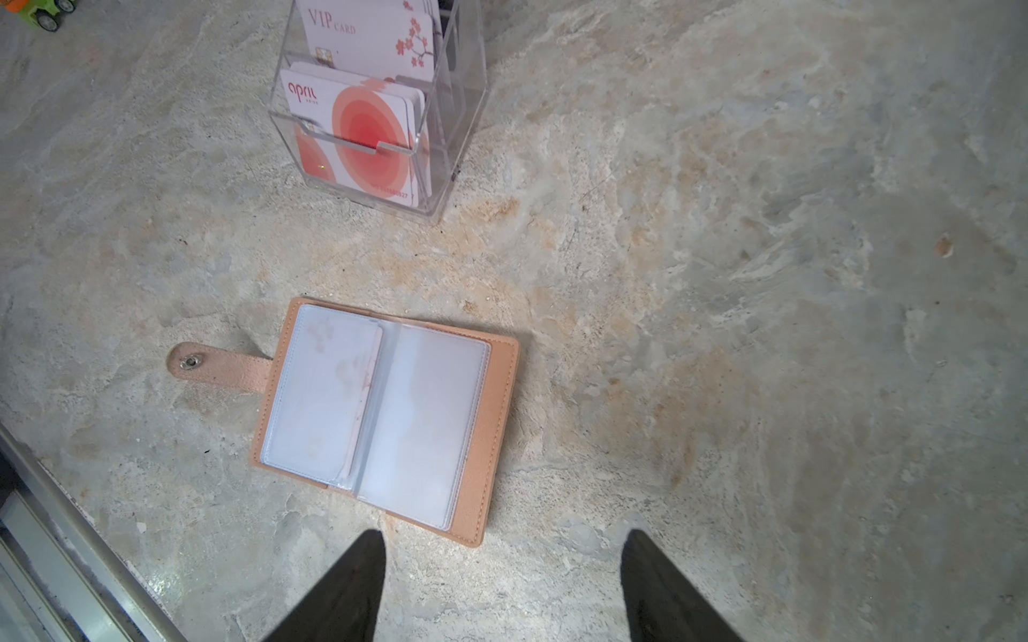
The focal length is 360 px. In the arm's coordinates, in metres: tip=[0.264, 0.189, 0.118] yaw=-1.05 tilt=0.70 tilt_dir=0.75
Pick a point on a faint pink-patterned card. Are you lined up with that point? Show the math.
Faint pink-patterned card: pixel (372, 41)
Going straight down, the gripper lands at: (536, 482)
Error right in the picture: about -0.081 m
Error up in the picture: about 0.219 m
Picture right, in the arm's axes = (cos(yaw), sin(yaw)) = (cos(-1.05), sin(-1.05)) = (0.498, -0.867)
Picture up, in the arm's axes = (-sin(yaw), cos(yaw)) = (0.867, 0.498)
Move = error right * picture right + error up * picture up = -0.081 * (0.498, -0.867) + 0.219 * (0.867, 0.498) = (0.150, 0.179) m
New position = tip + move = (0.264, 0.189) + (0.150, 0.179) = (0.414, 0.368) m
Length of the move = sqrt(0.150^2 + 0.179^2) = 0.234 m
Lined up (within 0.02 m)? 0.234 >= 0.02, so no
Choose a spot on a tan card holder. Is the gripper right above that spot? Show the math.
Tan card holder: pixel (412, 382)
Going straight down, the gripper lands at: (536, 482)
Error right in the picture: about -0.071 m
Error up in the picture: about 0.051 m
Picture right, in the arm's axes = (cos(yaw), sin(yaw)) = (cos(-1.05), sin(-1.05)) = (0.498, -0.867)
Picture up, in the arm's axes = (-sin(yaw), cos(yaw)) = (0.867, 0.498)
Move = error right * picture right + error up * picture up = -0.071 * (0.498, -0.867) + 0.051 * (0.867, 0.498) = (0.009, 0.087) m
New position = tip + move = (0.264, 0.189) + (0.009, 0.087) = (0.273, 0.276) m
Length of the move = sqrt(0.009^2 + 0.087^2) = 0.087 m
Lined up (within 0.02 m)? 0.087 >= 0.02, so no
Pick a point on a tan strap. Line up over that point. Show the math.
Tan strap: pixel (198, 362)
Going straight down, the gripper lands at: (536, 482)
Error right in the picture: about -0.218 m
Error up in the picture: about 0.065 m
Picture right, in the arm's axes = (cos(yaw), sin(yaw)) = (cos(-1.05), sin(-1.05)) = (0.498, -0.867)
Picture up, in the arm's axes = (-sin(yaw), cos(yaw)) = (0.867, 0.498)
Move = error right * picture right + error up * picture up = -0.218 * (0.498, -0.867) + 0.065 * (0.867, 0.498) = (-0.052, 0.221) m
New position = tip + move = (0.264, 0.189) + (-0.052, 0.221) = (0.212, 0.410) m
Length of the move = sqrt((-0.052)^2 + 0.221^2) = 0.227 m
Lined up before moving (within 0.02 m)? 0.227 >= 0.02, so no
